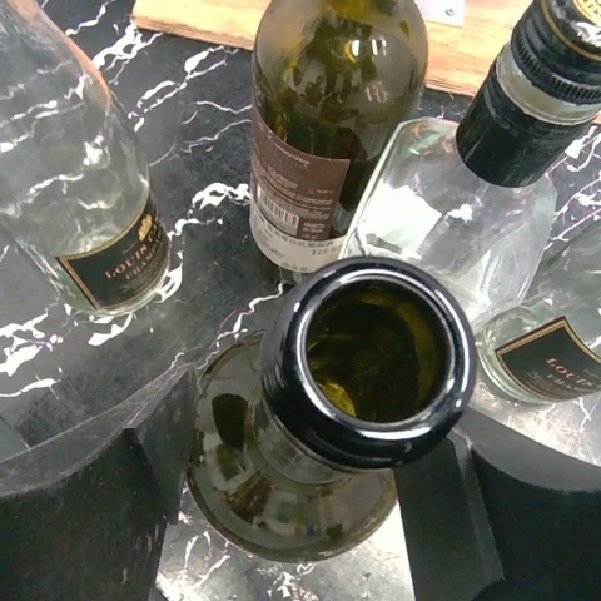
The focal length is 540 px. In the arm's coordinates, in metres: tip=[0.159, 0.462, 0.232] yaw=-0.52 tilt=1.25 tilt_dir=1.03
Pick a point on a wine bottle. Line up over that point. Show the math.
Wine bottle: at (319, 422)
Where the gripper would land: (269, 458)
Gap right in the picture ≈ -0.001 m
Gap up in the picture ≈ -0.027 m, after correcting for the viewing angle (in raw pixels, the point is above the landing spot)
Picture right, in the arm's axes = (cos(yaw), sin(yaw)) = (cos(-0.52), sin(-0.52)) = (0.868, -0.497)
Picture up, in the arm's axes = (-sin(yaw), cos(yaw)) = (0.497, 0.868)
Move = gap right × picture right + gap up × picture up = -0.001 × (0.868, -0.497) + (-0.027) × (0.497, 0.868) = (-0.014, -0.023) m
Goal = tip + move = (0.159, 0.462) + (-0.014, -0.023) = (0.145, 0.439) m
Length of the move = √((-0.014)² + (-0.023)²) = 0.027 m
Lined up to begin with (within 0.02 m)? 0.027 ≥ 0.02, so no
